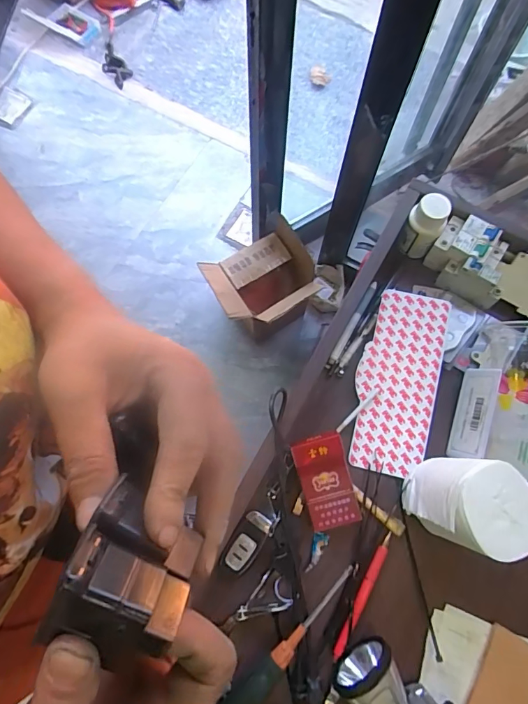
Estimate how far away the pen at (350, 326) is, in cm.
57.0
